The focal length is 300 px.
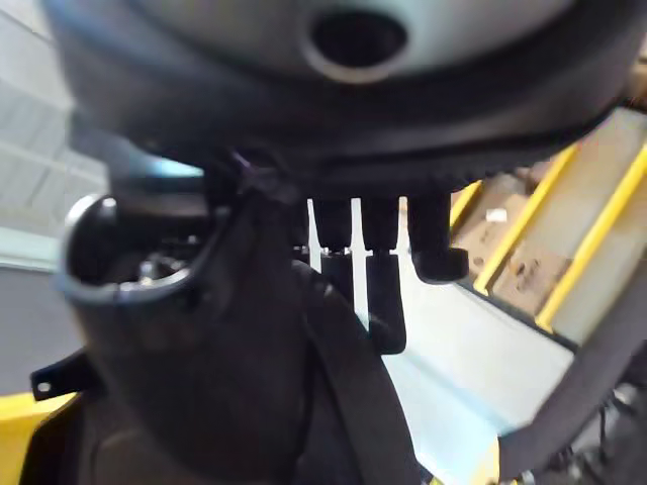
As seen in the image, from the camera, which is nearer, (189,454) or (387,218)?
(189,454)

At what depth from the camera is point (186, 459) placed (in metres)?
0.062

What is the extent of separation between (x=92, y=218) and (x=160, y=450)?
1.91 inches

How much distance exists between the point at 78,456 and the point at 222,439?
53 millimetres

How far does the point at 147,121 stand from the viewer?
5.3 centimetres

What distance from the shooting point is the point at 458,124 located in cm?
5.4

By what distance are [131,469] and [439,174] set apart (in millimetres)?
95

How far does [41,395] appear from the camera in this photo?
0.307 feet

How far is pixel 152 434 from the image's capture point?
0.061 m

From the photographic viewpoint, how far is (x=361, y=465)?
3.04 inches

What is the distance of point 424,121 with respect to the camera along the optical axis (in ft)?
0.177

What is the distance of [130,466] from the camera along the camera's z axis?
0.228ft

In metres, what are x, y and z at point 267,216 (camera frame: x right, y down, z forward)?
(-0.013, -0.006, 0.062)

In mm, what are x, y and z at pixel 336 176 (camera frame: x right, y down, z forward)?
(1, -14, 61)

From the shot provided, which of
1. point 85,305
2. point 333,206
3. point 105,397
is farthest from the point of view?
point 333,206

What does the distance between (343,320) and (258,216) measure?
0.133ft

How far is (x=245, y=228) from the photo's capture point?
2.24 inches

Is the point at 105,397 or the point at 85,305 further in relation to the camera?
the point at 105,397

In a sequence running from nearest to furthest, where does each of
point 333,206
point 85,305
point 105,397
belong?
point 85,305, point 105,397, point 333,206

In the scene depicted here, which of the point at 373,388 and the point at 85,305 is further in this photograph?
the point at 373,388

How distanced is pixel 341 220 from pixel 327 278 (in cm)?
3.0

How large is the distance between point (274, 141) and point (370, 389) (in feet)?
0.226

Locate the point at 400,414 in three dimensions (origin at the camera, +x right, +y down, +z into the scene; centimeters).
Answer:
(2.1, 5.0, 9.2)
